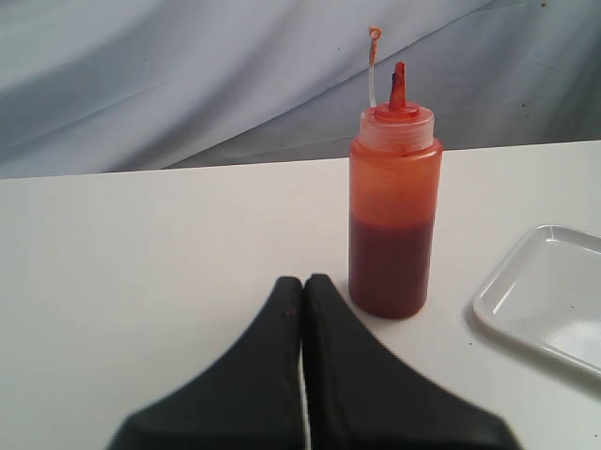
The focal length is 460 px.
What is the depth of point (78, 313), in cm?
42.0
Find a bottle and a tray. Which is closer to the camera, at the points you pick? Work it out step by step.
Bottle: at (395, 150), depth ≈ 32.9 cm
Tray: at (539, 299), depth ≈ 40.6 cm
Compare the depths: 32.9 < 40.6
Answer: bottle
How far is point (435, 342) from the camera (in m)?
0.37
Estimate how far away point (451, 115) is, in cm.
125.7
